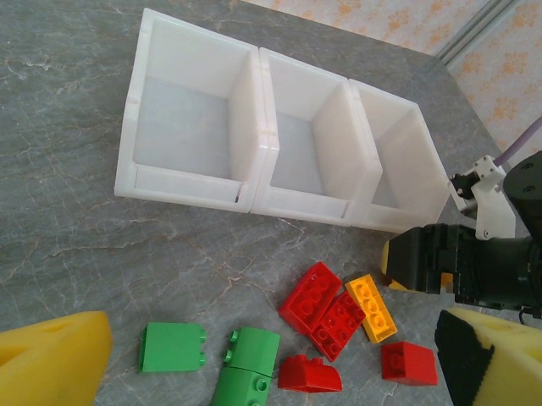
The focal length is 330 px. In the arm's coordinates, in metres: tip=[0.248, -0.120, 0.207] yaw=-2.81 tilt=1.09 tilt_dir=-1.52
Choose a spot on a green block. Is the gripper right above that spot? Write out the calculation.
Green block: at (170, 344)
Spot straight below the gripper: (153, 380)
Gap right in the image ≈ 0.004 m
Gap up in the image ≈ 0.020 m
Image right, in the arm's axes = (cos(yaw), sin(yaw)) = (cos(-2.81), sin(-2.81)) = (-0.946, -0.326)
Image up, in the arm's axes = (-sin(yaw), cos(yaw)) = (0.326, -0.946)
Move = gap right * image right + gap up * image up = 0.004 * (-0.946, -0.326) + 0.020 * (0.326, -0.946) = (0.003, -0.020) m
New position = tip + move = (0.248, -0.120) + (0.003, -0.020) = (0.251, -0.140) m
Distance to move = sqrt(0.003^2 + (-0.020)^2) = 0.02022 m
Lined up (within 0.02 m)? 0.02022 >= 0.02, so no
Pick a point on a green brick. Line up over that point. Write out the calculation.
Green brick: at (240, 386)
Spot straight below the gripper: (153, 380)
Gap right in the image ≈ 0.060 m
Gap up in the image ≈ -0.005 m
Image right, in the arm's axes = (cos(yaw), sin(yaw)) = (cos(-2.81), sin(-2.81)) = (-0.946, -0.326)
Image up, in the arm's axes = (-sin(yaw), cos(yaw)) = (0.326, -0.946)
Move = gap right * image right + gap up * image up = 0.060 * (-0.946, -0.326) + (-0.005) * (0.326, -0.946) = (-0.058, -0.015) m
New position = tip + move = (0.248, -0.120) + (-0.058, -0.015) = (0.190, -0.135) m
Distance to move = sqrt((-0.058)^2 + (-0.015)^2) = 0.060 m
Lined up before moving (within 0.02 m)? 0.060 >= 0.02, so no
